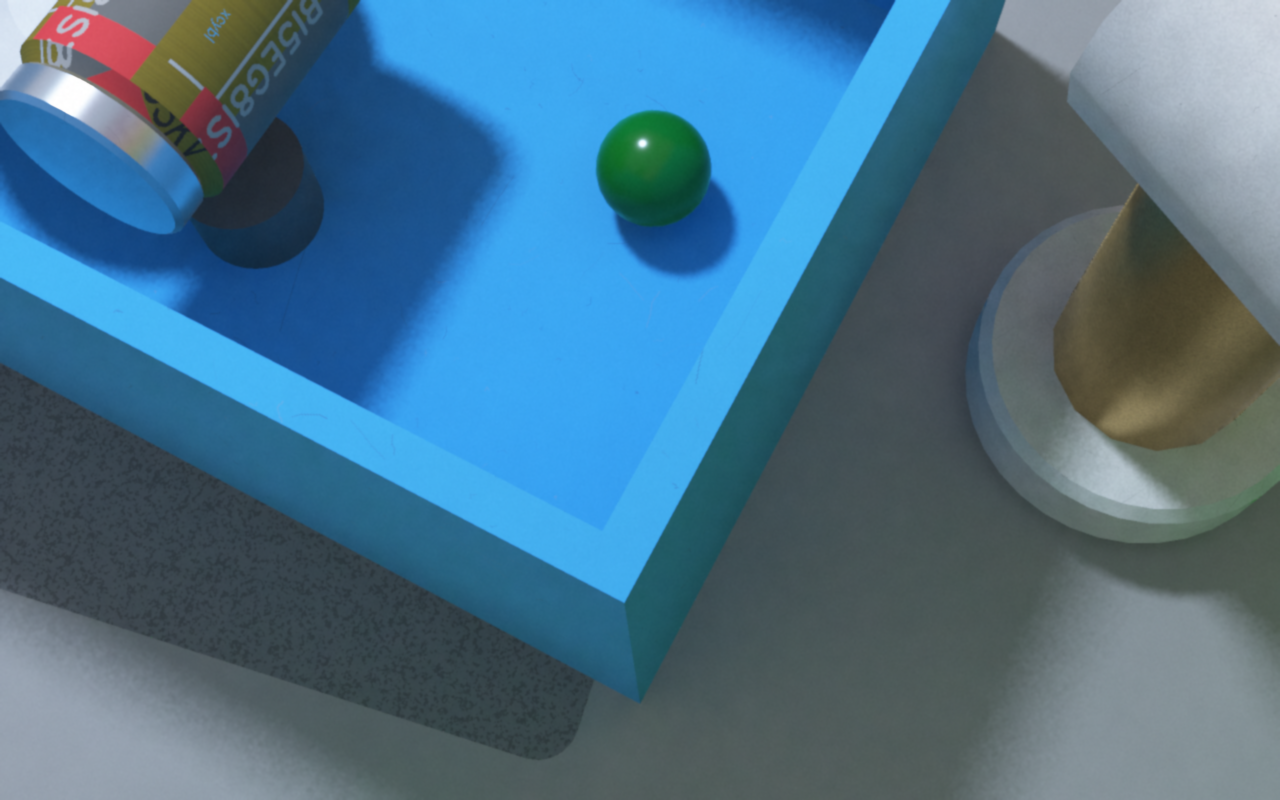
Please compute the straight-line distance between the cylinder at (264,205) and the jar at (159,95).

94 mm

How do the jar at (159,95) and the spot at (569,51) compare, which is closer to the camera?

the jar at (159,95)

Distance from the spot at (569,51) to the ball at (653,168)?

90 mm

